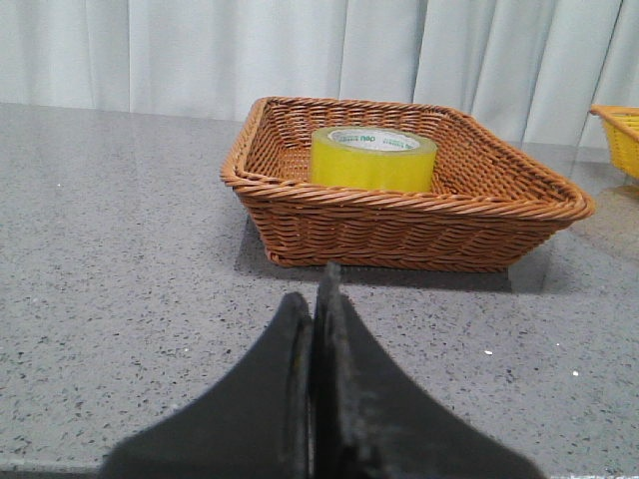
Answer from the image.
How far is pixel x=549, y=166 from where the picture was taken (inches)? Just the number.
26.1
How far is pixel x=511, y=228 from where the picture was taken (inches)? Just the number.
12.1
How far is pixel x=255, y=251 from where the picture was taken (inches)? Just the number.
14.0
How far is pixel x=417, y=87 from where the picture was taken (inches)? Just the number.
29.6
